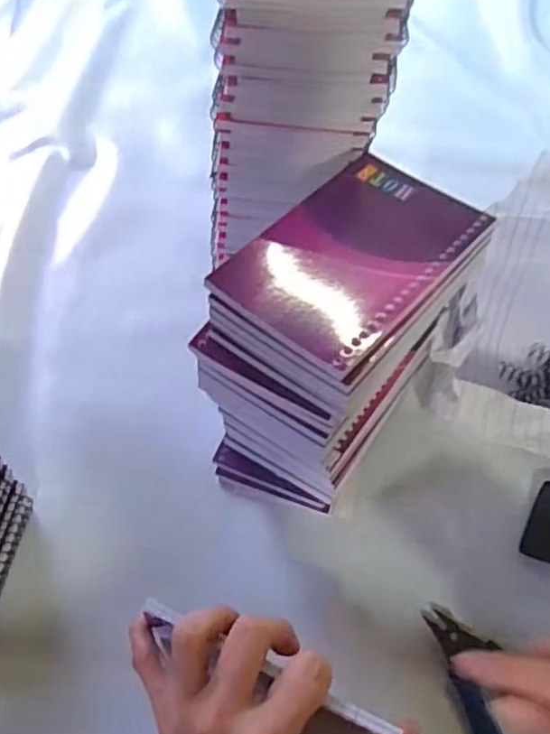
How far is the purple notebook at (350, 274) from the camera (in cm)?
32.0
